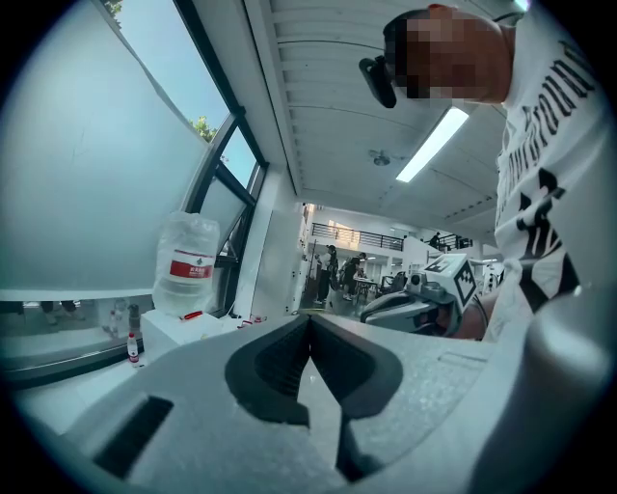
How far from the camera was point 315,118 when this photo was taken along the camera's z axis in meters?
1.436

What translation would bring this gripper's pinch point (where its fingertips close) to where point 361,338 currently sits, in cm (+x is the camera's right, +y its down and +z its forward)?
(1.8, -0.7, -4.6)

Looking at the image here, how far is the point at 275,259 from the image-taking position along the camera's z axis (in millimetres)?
1806

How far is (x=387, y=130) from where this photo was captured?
1360 mm

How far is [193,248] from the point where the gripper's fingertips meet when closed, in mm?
614

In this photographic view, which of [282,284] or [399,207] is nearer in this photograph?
[282,284]

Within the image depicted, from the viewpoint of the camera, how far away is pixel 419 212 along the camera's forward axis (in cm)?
304.1

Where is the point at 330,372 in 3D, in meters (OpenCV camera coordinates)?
(0.013, 0.080, 0.074)

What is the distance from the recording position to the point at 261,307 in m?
1.708

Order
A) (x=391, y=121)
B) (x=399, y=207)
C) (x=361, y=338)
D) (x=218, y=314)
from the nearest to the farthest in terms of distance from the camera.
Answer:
(x=361, y=338) → (x=391, y=121) → (x=218, y=314) → (x=399, y=207)

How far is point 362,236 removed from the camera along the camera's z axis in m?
3.885

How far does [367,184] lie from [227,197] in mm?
2433

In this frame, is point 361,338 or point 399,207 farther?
point 399,207

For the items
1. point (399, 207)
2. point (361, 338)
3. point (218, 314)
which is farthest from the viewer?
point (399, 207)

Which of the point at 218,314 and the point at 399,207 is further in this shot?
the point at 399,207

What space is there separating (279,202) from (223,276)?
52.56 inches

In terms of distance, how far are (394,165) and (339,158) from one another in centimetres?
86.9

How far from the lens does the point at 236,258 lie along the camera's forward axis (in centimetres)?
175.2

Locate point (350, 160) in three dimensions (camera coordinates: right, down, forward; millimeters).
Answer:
(656, -1346, 2069)

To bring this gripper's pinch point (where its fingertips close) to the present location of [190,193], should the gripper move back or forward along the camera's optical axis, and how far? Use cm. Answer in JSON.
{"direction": "forward", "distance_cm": 80.5}

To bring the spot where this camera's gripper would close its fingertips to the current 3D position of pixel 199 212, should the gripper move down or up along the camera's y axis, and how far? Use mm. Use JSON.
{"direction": "up", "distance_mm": 317}

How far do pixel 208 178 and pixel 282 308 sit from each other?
62.72 inches

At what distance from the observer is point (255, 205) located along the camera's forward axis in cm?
191.7

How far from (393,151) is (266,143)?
173.6cm

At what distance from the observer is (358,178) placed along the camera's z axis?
2.455 m

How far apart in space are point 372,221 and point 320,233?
1.527 metres

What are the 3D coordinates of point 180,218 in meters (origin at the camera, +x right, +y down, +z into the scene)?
(-0.510, -0.107, 0.463)
